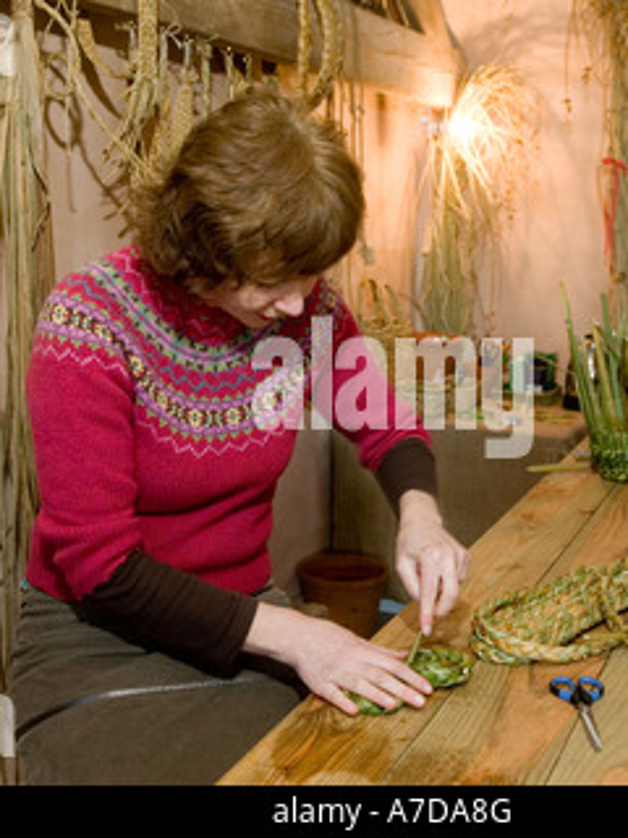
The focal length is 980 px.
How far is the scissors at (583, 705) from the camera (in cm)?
105.2
